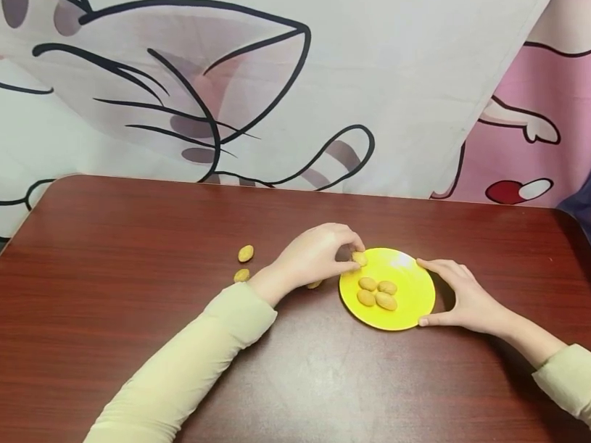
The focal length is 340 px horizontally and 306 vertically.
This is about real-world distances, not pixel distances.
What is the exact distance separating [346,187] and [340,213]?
5.6 cm

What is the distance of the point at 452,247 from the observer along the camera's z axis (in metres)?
0.58

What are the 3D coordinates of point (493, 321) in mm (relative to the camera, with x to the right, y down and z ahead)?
(263, 148, 426)

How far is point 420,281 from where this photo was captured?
516 millimetres

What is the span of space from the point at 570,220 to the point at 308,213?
518mm

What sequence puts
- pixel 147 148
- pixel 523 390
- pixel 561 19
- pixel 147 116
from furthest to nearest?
pixel 147 148 > pixel 147 116 > pixel 523 390 > pixel 561 19

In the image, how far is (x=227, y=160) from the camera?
605 mm

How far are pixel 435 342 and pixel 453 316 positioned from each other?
0.174 feet

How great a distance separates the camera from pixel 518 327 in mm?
405

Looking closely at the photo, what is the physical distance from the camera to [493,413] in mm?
420

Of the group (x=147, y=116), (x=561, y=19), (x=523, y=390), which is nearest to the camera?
(x=561, y=19)

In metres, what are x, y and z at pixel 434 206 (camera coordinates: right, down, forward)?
(0.280, -0.034, 0.661)

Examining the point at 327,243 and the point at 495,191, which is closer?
the point at 327,243

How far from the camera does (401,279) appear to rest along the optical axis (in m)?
0.52

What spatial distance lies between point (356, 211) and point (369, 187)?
56 millimetres

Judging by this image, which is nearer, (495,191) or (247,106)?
(247,106)

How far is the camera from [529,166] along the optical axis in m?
0.57

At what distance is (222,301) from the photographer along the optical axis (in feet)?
1.29

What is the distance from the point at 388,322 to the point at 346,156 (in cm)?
30.5

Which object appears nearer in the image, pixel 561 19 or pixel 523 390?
pixel 561 19

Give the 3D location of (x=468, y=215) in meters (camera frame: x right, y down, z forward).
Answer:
(0.344, -0.013, 0.647)

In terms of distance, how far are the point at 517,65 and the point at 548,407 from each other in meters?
0.51

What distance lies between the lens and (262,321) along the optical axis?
1.298ft
